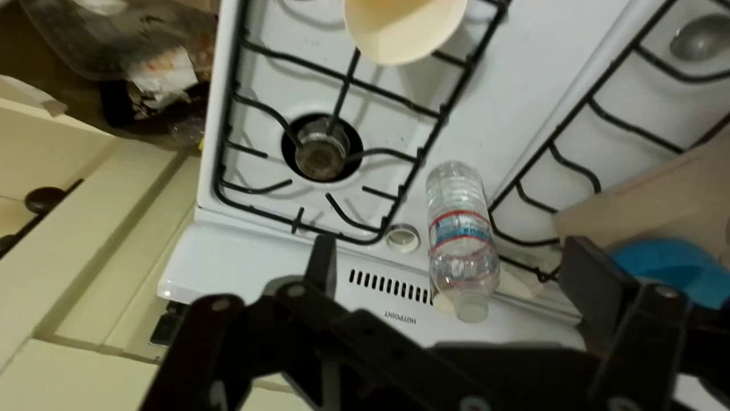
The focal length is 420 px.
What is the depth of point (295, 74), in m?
0.452
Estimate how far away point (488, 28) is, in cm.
39.5
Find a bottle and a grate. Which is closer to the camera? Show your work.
Bottle: at (462, 253), depth ≈ 37.0 cm
Grate: at (378, 283), depth ≈ 57.9 cm
Comparison: 37.0 < 57.9
Closer: bottle
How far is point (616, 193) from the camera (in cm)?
42.6
